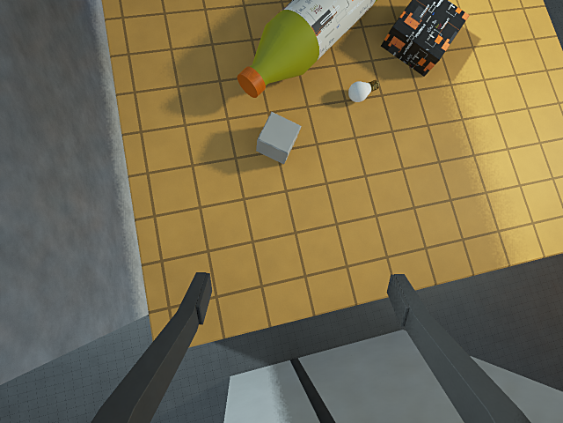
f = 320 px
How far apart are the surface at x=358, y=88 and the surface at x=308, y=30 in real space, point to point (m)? 0.087
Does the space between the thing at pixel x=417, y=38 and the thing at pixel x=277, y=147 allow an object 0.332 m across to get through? nope
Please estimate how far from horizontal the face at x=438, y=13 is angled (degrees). 0
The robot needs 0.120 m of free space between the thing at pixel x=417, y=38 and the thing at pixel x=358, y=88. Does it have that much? nope
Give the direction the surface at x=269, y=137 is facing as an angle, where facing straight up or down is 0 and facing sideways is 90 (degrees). 1
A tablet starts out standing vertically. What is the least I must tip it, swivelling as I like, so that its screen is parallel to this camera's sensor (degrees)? 78
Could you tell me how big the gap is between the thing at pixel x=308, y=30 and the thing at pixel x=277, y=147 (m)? 0.024
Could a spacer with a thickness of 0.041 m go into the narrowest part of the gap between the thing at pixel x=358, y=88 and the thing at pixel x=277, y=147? yep
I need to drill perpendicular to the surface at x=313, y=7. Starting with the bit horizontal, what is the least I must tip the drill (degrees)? 88
